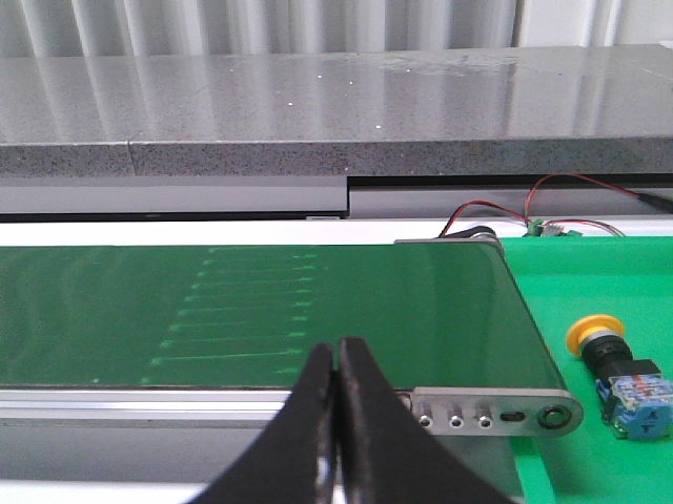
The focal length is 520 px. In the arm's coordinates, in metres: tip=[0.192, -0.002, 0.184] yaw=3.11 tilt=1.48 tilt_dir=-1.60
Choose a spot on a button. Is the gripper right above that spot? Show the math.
Button: at (616, 372)
Going straight down, the gripper lands: below the image
Offset right in the image ~ 0.161 m
Offset up in the image ~ 0.160 m
Image right, in the arm's axes = (cos(yaw), sin(yaw)) = (cos(3.11), sin(3.11)) = (-1.000, 0.032)
Image up, in the arm's axes = (-sin(yaw), cos(yaw)) = (-0.032, -1.000)
Move = offset right * image right + offset up * image up = 0.161 * (-1.000, 0.032) + 0.160 * (-0.032, -1.000) = (-0.166, -0.155) m
Goal = tip + move = (0.192, -0.002) + (-0.166, -0.155) = (0.026, -0.157) m
Length of the move = sqrt((-0.166)**2 + (-0.155)**2) = 0.227 m
Lined up (within 0.02 m)? 0.227 >= 0.02, so no
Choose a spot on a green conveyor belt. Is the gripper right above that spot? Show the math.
Green conveyor belt: at (314, 303)
Going straight down, the gripper lands: below the image
Offset right in the image ~ -0.020 m
Offset up in the image ~ 0.182 m
Image right, in the arm's axes = (cos(yaw), sin(yaw)) = (cos(3.11), sin(3.11)) = (-1.000, 0.032)
Image up, in the arm's axes = (-sin(yaw), cos(yaw)) = (-0.032, -1.000)
Move = offset right * image right + offset up * image up = -0.020 * (-1.000, 0.032) + 0.182 * (-0.032, -1.000) = (0.014, -0.183) m
Goal = tip + move = (0.192, -0.002) + (0.014, -0.183) = (0.206, -0.185) m
Length of the move = sqrt(0.014**2 + (-0.183)**2) = 0.184 m
Lined up (within 0.02 m)? 0.184 >= 0.02, so no
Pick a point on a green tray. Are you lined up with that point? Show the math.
Green tray: at (588, 274)
Going straight down, the gripper lands: below the image
Offset right in the image ~ 0.210 m
Offset up in the image ~ 0.307 m
Image right, in the arm's axes = (cos(yaw), sin(yaw)) = (cos(3.11), sin(3.11)) = (-1.000, 0.032)
Image up, in the arm's axes = (-sin(yaw), cos(yaw)) = (-0.032, -1.000)
Move = offset right * image right + offset up * image up = 0.210 * (-1.000, 0.032) + 0.307 * (-0.032, -1.000) = (-0.220, -0.300) m
Goal = tip + move = (0.192, -0.002) + (-0.220, -0.300) = (-0.028, -0.302) m
Length of the move = sqrt((-0.220)**2 + (-0.300)**2) = 0.372 m
Lined up (within 0.02 m)? 0.372 >= 0.02, so no
